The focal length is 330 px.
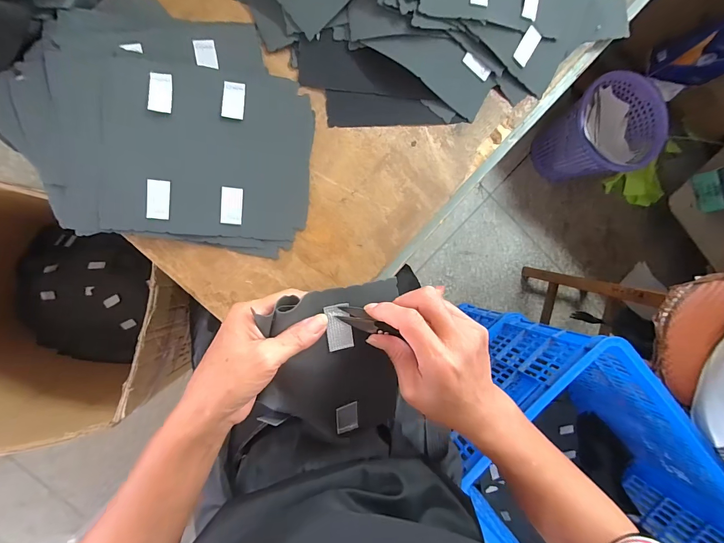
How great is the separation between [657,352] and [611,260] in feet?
2.603

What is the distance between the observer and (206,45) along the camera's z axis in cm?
33.7

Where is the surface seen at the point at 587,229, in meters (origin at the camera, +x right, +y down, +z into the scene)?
(0.880, -0.164, 1.305)

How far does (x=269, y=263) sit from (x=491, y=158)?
0.950 feet

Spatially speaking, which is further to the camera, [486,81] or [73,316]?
[73,316]

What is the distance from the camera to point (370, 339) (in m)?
0.262

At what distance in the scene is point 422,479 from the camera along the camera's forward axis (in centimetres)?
27.6

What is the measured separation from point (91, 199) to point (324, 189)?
0.739 feet

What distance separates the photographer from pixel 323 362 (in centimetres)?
26.5

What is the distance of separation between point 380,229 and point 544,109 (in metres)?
0.263

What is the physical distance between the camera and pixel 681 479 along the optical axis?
0.782 m

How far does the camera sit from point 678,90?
1133 millimetres

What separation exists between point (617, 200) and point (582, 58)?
1.187 m

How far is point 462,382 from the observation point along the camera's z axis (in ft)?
0.751

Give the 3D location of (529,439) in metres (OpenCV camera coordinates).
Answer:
(0.133, 0.134, 0.267)

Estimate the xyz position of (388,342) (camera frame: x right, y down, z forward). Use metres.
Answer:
(0.021, 0.055, 0.258)

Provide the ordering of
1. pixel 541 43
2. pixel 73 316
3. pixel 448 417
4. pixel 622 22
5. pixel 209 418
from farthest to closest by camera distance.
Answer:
pixel 73 316 > pixel 622 22 > pixel 541 43 > pixel 448 417 > pixel 209 418

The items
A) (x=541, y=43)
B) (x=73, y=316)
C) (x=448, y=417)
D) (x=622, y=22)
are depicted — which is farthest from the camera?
(x=73, y=316)

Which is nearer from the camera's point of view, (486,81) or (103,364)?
(486,81)

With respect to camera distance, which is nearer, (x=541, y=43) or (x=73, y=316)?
(x=541, y=43)

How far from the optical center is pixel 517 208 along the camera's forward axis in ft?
4.146

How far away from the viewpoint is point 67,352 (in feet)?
2.914

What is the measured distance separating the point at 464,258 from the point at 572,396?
531 millimetres
